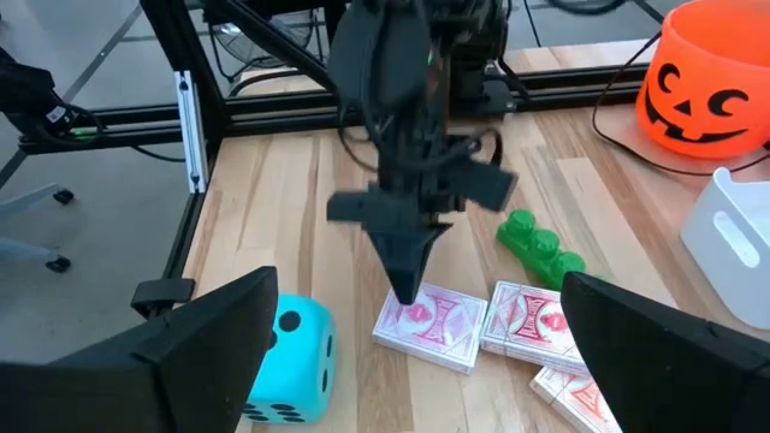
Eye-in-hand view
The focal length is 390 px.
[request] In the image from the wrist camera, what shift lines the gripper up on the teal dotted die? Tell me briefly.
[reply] Move the gripper 7.7cm left and 15.6cm down.
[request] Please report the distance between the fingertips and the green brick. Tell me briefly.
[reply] Around 31.0cm to the green brick.
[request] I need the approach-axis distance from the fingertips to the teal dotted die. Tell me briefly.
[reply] Looks like 11.5cm.
